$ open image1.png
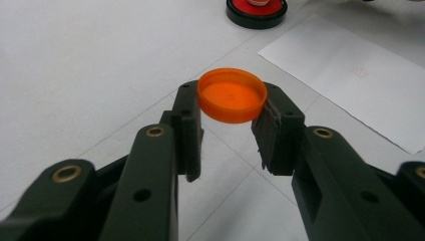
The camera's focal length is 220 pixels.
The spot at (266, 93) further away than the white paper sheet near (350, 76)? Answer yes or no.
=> no
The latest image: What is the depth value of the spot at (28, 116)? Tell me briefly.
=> Around 16.9 centimetres.
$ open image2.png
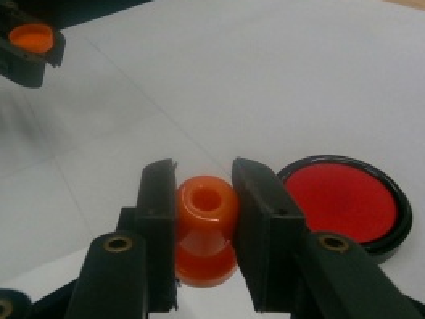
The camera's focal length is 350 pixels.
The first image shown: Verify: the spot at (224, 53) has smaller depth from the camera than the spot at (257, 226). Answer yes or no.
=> no
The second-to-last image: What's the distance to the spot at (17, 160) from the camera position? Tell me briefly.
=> About 14.9 centimetres from the camera.
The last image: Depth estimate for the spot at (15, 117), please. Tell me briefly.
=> 29.3 centimetres, roughly.
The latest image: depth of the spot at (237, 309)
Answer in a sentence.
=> I'd estimate 16.2 centimetres.
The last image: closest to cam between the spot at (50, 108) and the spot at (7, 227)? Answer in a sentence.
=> Pretty sure it's the spot at (7, 227).
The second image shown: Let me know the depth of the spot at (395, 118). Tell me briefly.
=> About 26.0 centimetres.
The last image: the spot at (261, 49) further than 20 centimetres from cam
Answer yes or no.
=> yes
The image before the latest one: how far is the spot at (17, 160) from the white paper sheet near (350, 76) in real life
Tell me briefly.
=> About 27.8 centimetres apart.
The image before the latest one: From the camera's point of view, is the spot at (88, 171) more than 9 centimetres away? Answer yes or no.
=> no
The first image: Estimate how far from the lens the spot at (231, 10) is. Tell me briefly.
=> Around 23.6 centimetres.
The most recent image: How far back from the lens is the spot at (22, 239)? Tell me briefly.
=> Estimated at 19.6 centimetres.
